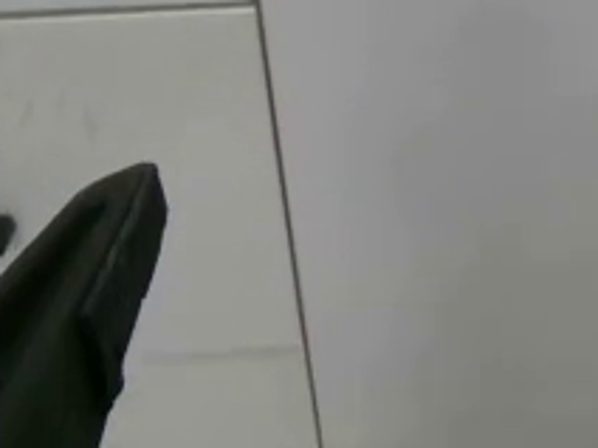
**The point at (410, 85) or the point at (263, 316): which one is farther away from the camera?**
the point at (263, 316)

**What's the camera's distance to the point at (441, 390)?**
around 568 mm

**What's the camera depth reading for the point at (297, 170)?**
around 463 mm

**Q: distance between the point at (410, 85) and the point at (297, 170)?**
around 72 mm

